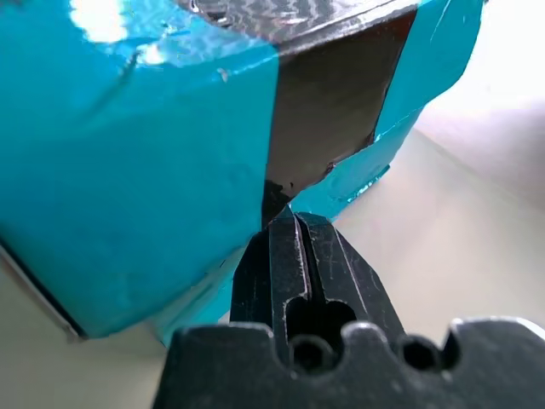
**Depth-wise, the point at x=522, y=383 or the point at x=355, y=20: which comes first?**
The point at x=522, y=383.

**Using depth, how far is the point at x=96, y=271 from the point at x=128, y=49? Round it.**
4 cm.

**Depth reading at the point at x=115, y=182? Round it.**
6 cm.

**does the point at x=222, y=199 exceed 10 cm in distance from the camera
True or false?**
False.

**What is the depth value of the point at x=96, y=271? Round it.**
6 cm.

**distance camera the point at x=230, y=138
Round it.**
6 cm.

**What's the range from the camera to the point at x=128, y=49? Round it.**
6 cm.

